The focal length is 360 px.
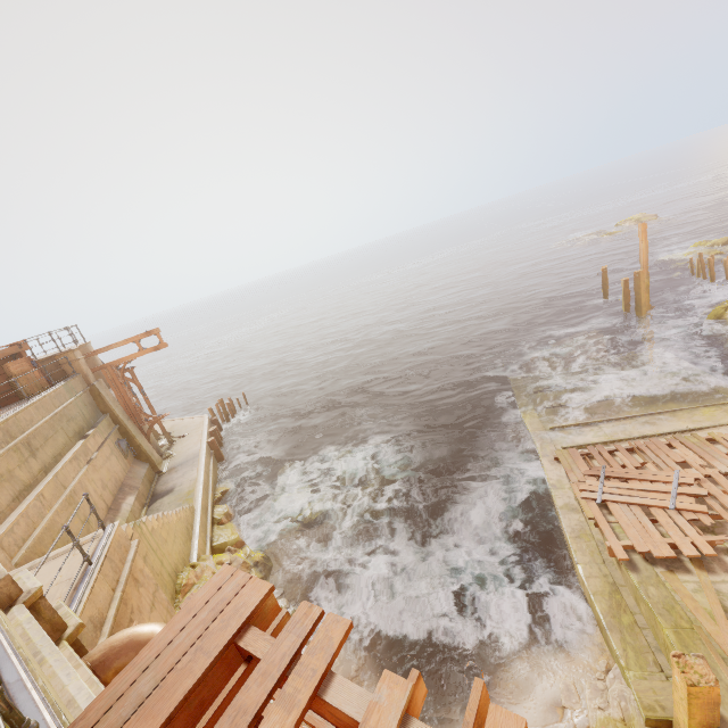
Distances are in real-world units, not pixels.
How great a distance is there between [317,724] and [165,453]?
68.1 feet

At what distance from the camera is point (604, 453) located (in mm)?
11633

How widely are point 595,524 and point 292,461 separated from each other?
47.3 ft

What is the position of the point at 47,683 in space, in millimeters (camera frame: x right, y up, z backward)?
(-2322, -2339, -2668)

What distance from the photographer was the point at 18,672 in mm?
2631

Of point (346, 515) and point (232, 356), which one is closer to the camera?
point (346, 515)

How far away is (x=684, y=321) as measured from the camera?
69.6 ft

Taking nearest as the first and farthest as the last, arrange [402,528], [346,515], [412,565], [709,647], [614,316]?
[709,647]
[412,565]
[402,528]
[346,515]
[614,316]

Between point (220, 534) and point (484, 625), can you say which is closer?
point (484, 625)

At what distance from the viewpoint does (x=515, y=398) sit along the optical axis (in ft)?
57.1

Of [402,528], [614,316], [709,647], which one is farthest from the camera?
[614,316]

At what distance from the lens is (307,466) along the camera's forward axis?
18.5 meters

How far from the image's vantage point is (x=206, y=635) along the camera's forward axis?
2.35 meters

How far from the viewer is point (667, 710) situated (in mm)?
5844

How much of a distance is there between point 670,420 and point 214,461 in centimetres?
2074

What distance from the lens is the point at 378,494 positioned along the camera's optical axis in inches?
570

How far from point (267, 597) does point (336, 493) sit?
13.6 metres

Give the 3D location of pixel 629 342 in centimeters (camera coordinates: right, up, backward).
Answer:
(1520, 120, -2083)

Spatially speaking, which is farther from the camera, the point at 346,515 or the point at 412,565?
the point at 346,515

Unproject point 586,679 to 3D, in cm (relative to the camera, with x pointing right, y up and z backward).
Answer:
(426, -604, -696)

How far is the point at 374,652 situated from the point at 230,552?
259 inches

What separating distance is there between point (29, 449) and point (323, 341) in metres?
35.4

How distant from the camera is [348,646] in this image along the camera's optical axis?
9180mm
